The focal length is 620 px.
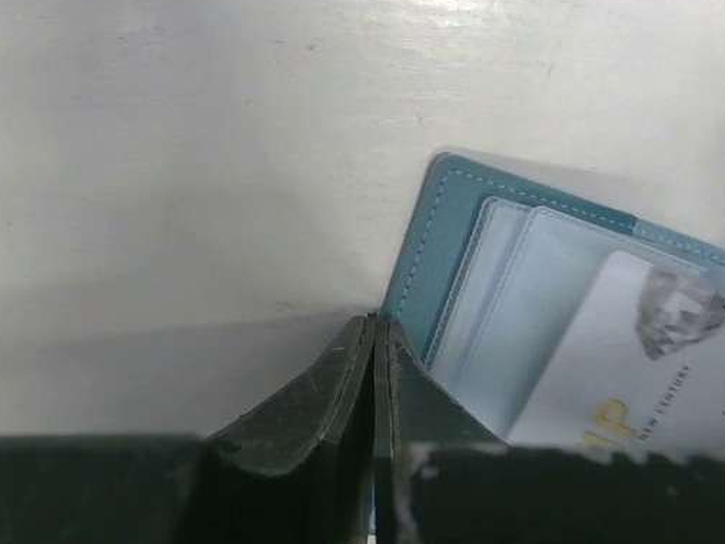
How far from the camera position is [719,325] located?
0.485 feet

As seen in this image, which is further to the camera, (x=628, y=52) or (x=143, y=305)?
(x=628, y=52)

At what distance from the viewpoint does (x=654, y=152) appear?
183 mm

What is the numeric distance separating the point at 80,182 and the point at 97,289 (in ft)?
0.068

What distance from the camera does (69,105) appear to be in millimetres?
108

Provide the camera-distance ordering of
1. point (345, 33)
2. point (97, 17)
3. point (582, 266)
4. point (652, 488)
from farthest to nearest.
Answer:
point (582, 266) → point (345, 33) → point (97, 17) → point (652, 488)

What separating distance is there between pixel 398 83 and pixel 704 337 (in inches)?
3.82

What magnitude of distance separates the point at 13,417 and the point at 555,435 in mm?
125

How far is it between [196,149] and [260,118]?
0.014m

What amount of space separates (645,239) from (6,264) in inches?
6.08

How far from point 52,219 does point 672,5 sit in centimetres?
16.4

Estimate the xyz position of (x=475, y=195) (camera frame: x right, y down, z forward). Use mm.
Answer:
(28, -19, 153)

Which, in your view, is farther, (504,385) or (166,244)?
(504,385)

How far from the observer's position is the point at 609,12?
0.156 meters

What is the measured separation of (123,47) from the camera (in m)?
0.108

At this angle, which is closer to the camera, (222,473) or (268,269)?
(222,473)

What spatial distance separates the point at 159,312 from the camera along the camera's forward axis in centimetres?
12.8

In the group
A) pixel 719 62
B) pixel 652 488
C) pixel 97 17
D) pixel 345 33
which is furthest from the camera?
pixel 719 62

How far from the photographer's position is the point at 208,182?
0.404 feet

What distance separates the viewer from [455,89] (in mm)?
142

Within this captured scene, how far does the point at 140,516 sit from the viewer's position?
0.033 m

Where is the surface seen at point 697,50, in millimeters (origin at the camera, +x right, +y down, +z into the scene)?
(100, -66, 177)

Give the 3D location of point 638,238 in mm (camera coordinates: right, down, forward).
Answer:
(78, -9, 170)
